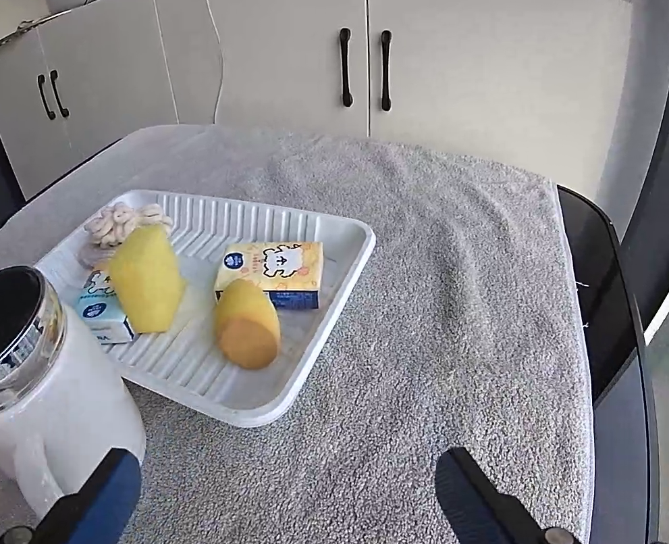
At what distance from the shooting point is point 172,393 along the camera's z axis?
20.5 centimetres

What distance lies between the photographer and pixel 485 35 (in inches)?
19.38

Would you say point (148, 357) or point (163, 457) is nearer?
point (163, 457)

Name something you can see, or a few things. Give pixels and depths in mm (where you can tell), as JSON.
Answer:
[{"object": "yellow cartoon-printed tissue pack", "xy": [279, 273], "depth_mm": 287}, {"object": "shallow white ribbed plastic tray", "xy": [326, 303]}, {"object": "orange-yellow rounded sponge", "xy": [248, 324], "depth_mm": 243}]

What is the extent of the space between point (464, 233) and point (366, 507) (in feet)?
0.881

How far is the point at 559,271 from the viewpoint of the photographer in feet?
1.113

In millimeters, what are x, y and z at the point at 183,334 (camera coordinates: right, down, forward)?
(-107, 43, 279)

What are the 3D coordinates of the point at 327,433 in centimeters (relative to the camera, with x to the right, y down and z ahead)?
(-0.3, 9.0, 22.0)

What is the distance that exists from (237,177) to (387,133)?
284mm

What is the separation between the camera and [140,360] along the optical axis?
0.850ft

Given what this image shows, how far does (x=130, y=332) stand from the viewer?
10.41 inches

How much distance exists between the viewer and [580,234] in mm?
407

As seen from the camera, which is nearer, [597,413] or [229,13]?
[597,413]

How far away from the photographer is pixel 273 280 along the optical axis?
28.2 cm

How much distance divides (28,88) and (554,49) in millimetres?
1150

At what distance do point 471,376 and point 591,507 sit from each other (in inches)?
4.55

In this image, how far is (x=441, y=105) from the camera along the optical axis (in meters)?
0.583

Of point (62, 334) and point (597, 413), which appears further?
point (597, 413)
